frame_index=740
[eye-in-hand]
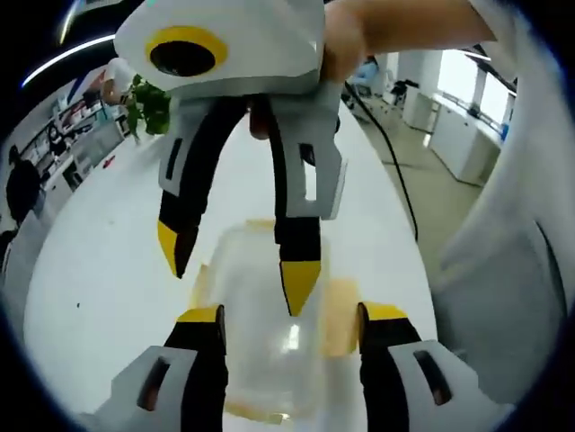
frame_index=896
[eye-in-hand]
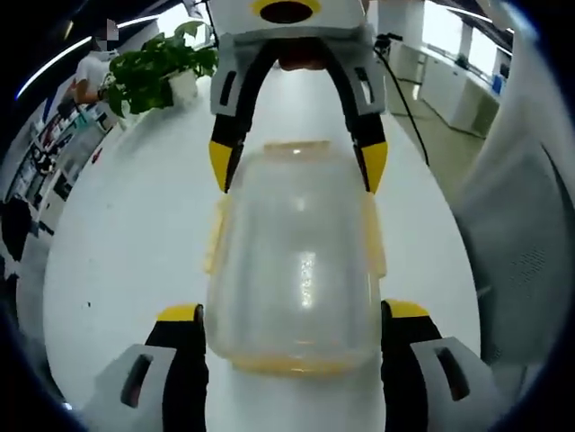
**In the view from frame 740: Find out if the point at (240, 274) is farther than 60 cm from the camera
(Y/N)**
N.

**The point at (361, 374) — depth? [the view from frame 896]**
~12.2 cm.

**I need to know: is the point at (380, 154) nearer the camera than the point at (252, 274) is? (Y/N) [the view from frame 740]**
N.

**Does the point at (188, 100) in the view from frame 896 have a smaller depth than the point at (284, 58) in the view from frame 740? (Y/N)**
N.

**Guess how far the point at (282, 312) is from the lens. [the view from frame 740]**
~19.8 cm.

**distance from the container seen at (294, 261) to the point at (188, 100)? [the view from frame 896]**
~53.0 cm.

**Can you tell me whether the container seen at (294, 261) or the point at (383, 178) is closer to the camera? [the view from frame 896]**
The container seen at (294, 261).

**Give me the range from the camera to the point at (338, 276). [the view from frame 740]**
~22.7 cm.

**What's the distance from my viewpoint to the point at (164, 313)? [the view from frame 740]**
~18.4 cm.

